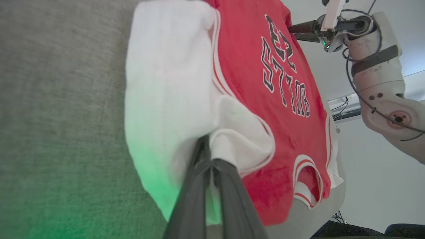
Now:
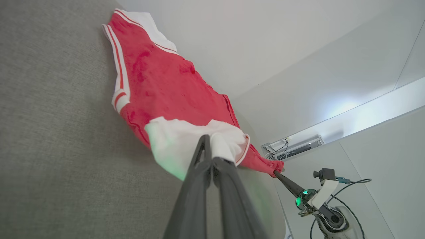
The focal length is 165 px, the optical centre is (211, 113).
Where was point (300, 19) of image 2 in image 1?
out of view
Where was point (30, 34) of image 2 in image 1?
out of view
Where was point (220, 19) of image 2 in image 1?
out of view
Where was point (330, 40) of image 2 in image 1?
out of view
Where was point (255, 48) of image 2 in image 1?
out of view
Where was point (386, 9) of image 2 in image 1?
out of view
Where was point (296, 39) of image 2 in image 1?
out of view
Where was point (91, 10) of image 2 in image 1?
out of view
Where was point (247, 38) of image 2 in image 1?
out of view
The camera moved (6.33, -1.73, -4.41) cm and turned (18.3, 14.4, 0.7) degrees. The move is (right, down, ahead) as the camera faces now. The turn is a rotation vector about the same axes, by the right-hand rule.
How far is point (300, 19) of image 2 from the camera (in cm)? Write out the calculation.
Match in image 1: out of view, so can't triangulate
Depth ≈ 56.8 cm
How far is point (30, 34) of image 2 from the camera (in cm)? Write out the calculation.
Match in image 1: out of view, so can't triangulate
Depth ≈ 15.0 cm
